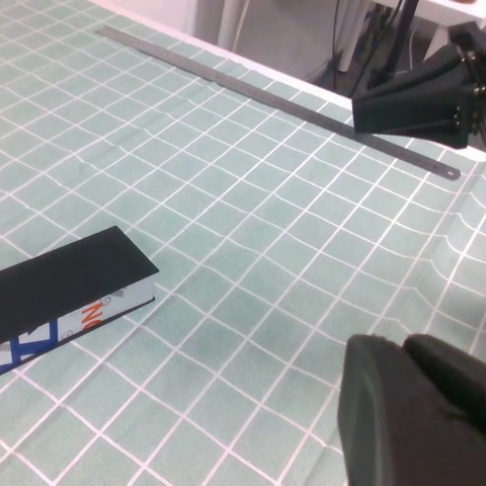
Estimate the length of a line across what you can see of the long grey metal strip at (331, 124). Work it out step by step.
Real span ≈ 52.2 cm
Endpoints: (99, 28), (458, 177)
Apparent span = √((458 − 99)² + (177 − 28)²) = 389 px
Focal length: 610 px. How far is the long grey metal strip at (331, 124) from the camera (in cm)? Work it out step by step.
Distance = focal length × real span ÷ apparent span = 610 × 52.2 ÷ 389 = 81.9 cm
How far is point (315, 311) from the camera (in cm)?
53.7
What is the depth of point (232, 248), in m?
0.584
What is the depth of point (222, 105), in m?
0.772
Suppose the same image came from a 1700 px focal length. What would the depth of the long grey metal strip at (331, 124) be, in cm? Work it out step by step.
Distance = focal length × real span ÷ apparent span = 1700 × 52.2 ÷ 389 = 228.1 cm
